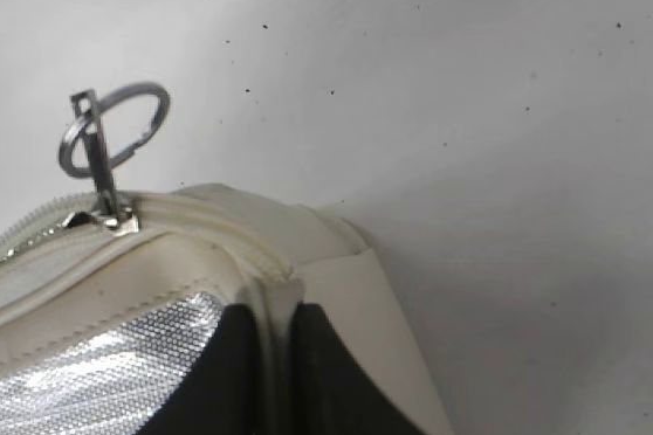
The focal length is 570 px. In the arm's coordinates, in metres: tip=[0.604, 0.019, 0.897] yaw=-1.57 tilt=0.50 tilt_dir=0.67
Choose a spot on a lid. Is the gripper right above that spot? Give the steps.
Lid: at (276, 326)
Where the gripper would land: (362, 283)
Gap right in the image ≈ 0.004 m
Gap up in the image ≈ 0.008 m, after correcting for the viewing angle (in raw pixels, the point is below the landing spot)
Image right, in the arm's axes = (cos(yaw), sin(yaw)) = (cos(-1.57), sin(-1.57)) = (0.001, -1.000)
Image up, in the arm's axes = (-sin(yaw), cos(yaw)) = (1.000, 0.001)
Move = gap right × image right + gap up × image up = 0.004 × (0.001, -1.000) + 0.008 × (1.000, 0.001) = (0.008, -0.004) m
New position = tip + move = (0.604, 0.019) + (0.008, -0.004) = (0.612, 0.015) m
Distance to move = √(0.008² + (-0.004)²) = 0.009 m
Lined up (within 0.02 m)? 0.009 < 0.02, so yes
